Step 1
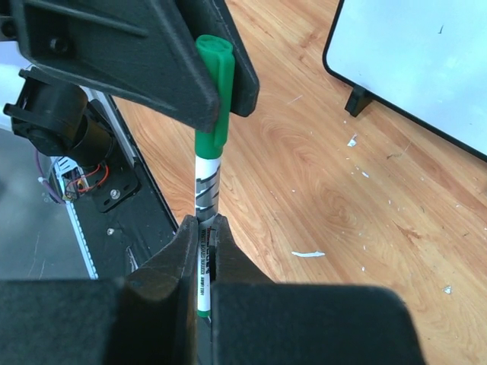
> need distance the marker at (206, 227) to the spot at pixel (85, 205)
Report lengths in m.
0.388 m
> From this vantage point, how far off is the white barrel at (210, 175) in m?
0.128 m
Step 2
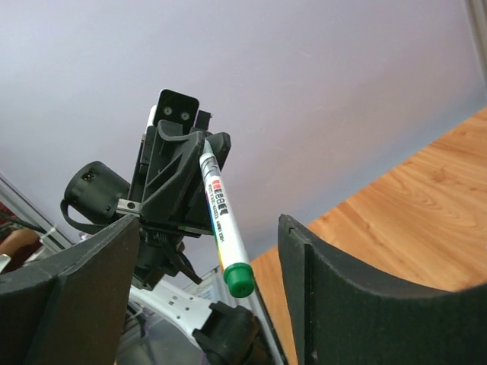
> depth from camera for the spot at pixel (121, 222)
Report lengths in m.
0.129 m
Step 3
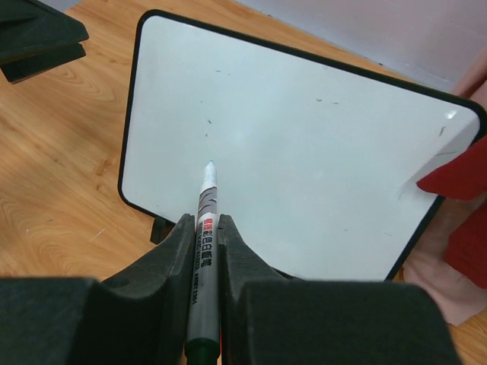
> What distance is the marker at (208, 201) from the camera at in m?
0.159 m
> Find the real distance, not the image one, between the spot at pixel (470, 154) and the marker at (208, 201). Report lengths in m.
0.179 m
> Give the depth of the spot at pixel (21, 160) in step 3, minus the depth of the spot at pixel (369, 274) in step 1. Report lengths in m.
0.089 m
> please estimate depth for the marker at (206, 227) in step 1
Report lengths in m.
0.129 m
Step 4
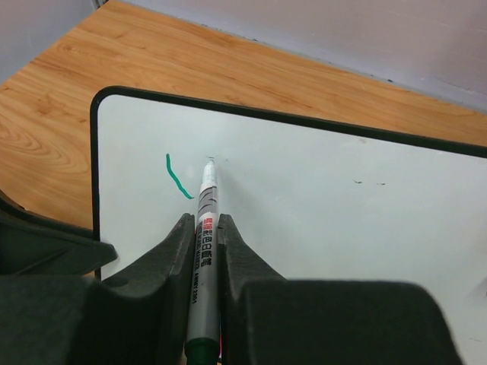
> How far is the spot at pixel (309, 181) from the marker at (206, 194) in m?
0.067 m
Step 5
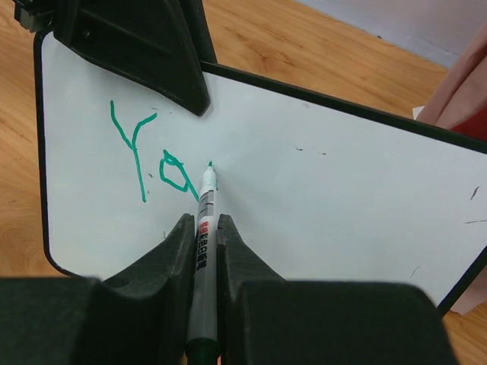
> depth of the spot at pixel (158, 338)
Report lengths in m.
0.054 m
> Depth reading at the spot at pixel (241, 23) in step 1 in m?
0.499 m
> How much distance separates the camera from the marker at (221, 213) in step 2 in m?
0.137 m
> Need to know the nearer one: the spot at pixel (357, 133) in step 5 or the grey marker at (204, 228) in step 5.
the grey marker at (204, 228) in step 5
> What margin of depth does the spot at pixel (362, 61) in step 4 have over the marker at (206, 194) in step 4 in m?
0.345 m
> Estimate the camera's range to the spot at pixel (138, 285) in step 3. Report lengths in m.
0.071 m
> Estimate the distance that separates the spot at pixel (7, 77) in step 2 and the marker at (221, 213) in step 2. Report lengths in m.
0.645 m
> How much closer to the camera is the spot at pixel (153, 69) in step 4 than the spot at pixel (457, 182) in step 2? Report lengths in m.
0.135 m
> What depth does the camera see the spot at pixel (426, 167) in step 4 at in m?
0.178 m
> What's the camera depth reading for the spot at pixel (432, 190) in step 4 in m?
0.182 m
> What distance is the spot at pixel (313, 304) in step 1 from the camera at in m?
0.034 m
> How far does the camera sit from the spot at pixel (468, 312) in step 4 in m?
0.203 m
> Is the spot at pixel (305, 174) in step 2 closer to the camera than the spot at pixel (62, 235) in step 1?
no
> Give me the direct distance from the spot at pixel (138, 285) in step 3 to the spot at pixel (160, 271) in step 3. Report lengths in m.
0.011 m
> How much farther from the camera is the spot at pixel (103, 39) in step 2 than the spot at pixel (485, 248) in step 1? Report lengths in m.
0.276 m
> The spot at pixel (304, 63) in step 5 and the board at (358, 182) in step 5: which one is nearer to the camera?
the board at (358, 182) in step 5
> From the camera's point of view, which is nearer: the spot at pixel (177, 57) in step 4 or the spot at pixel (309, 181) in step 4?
the spot at pixel (309, 181) in step 4
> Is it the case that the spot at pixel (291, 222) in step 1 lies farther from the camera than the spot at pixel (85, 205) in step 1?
no
